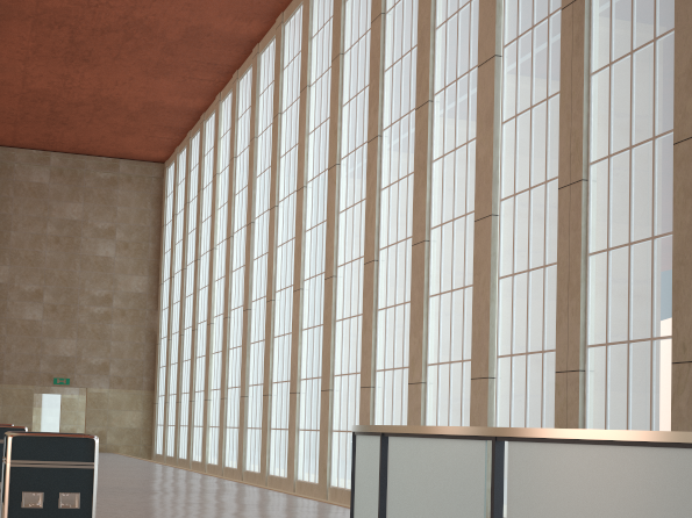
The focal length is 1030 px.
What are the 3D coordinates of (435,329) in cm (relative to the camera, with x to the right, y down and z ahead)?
(214, 170, 2501)

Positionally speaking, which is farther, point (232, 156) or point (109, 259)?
point (109, 259)

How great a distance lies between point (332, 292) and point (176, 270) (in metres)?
26.3

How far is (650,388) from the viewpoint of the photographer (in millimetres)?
17190

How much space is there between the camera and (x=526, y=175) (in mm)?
21726

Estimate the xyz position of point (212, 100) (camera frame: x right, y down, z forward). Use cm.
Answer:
(-645, -759, 4996)

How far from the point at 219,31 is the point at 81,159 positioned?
69.3 ft

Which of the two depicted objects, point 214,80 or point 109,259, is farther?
point 109,259

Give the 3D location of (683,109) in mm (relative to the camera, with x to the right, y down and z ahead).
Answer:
(5270, -2311, 17055)

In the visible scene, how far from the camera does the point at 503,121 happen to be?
2286 cm

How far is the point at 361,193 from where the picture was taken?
30455mm

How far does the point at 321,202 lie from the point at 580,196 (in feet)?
50.1

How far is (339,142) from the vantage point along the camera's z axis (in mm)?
32489

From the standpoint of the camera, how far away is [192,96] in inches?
1947

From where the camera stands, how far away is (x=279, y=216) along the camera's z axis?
38.3 metres

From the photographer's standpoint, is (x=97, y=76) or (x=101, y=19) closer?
(x=101, y=19)

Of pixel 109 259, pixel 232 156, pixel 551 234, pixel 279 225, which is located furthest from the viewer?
pixel 109 259

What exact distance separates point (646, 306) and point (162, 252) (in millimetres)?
45403

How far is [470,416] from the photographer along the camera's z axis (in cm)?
2261

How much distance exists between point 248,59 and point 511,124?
2367 cm

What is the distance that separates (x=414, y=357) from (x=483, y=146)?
18.2 ft

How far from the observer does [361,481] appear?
12593 millimetres

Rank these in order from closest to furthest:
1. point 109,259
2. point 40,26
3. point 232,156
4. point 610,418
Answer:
point 610,418
point 40,26
point 232,156
point 109,259
